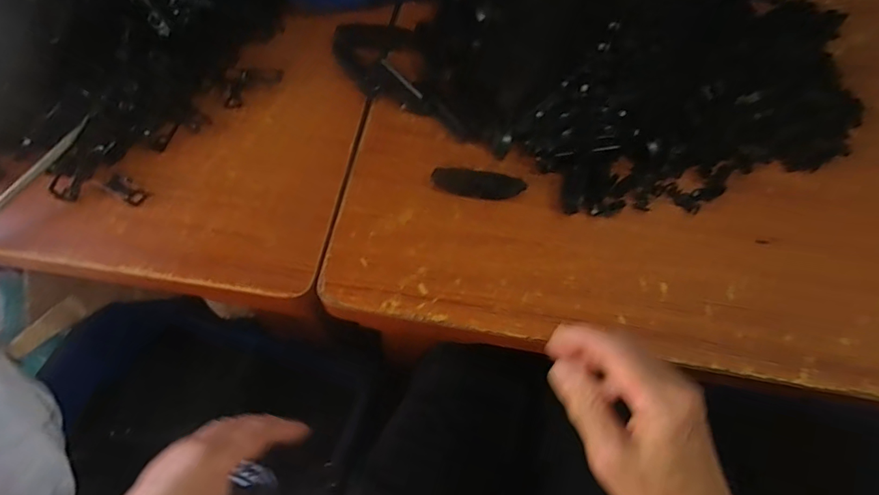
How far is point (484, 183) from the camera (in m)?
0.405
